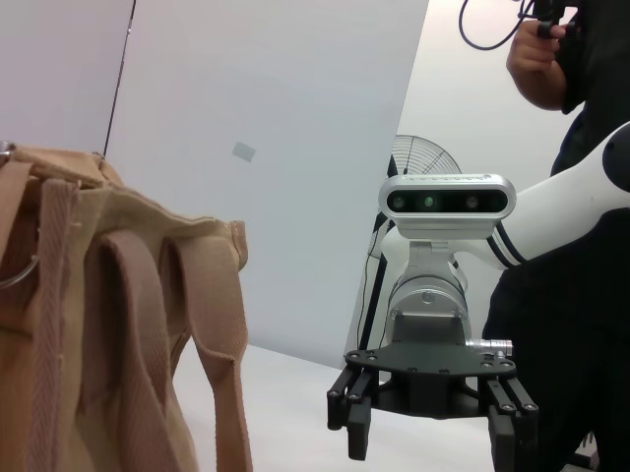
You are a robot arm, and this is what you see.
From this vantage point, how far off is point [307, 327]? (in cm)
About 86.3 centimetres.
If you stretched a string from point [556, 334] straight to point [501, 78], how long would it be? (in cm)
About 211.7 centimetres.
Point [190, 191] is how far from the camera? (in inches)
About 34.3 inches.
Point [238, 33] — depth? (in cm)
About 84.2 centimetres.
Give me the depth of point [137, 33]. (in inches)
About 34.0 inches.
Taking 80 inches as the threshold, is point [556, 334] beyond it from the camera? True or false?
False.
